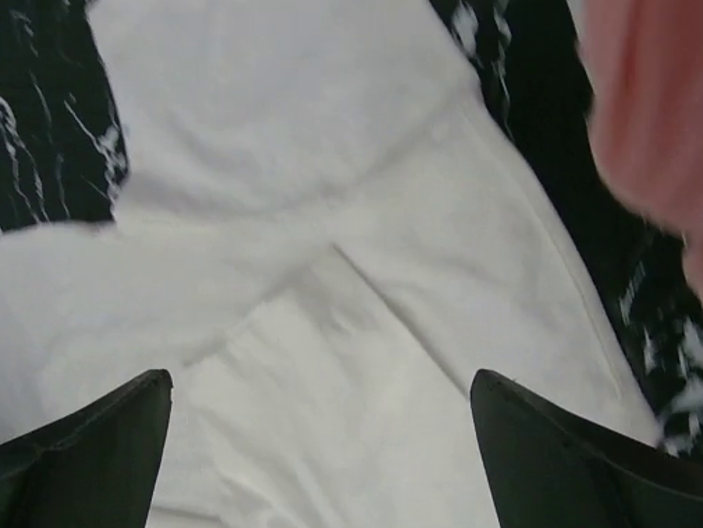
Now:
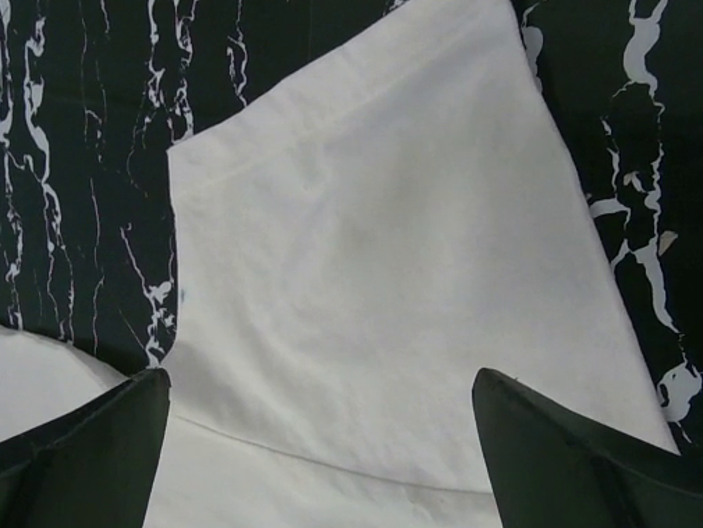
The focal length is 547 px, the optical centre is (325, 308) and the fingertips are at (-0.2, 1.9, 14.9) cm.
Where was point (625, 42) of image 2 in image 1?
out of view
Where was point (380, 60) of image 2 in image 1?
out of view
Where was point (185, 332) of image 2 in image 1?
[136, 162]
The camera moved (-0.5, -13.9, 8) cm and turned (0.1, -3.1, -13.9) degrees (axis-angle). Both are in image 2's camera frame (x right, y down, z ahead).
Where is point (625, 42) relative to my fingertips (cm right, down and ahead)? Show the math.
In image 1: out of view, so can't triangulate
Estimated depth ≈ 16.7 cm
Right of the camera ≈ 9.3 cm
Down from the camera ≈ -8.2 cm
Offset = (right, down, depth) - fingertips = (9.3, -8.2, 16.7) - (-0.2, 1.9, 14.9) = (9.5, -10.1, 1.8) cm
Between the fingers? no
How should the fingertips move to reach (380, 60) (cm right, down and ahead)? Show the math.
In image 1: out of view, so can't triangulate
Estimated depth ≈ 21.1 cm
Right of the camera = (x - centre x) × depth / focal length = (380 - 325) × 21.1 / 547 = 2.1 cm
Down from the camera = (y - centre y) × depth / focal length = (60 - 308) × 21.1 / 547 = -9.6 cm
Offset = (right, down, depth) - fingertips = (2.1, -9.6, 21.1) - (-0.2, 1.9, 14.9) = (2.3, -11.5, 6.2) cm
Between the fingers? no
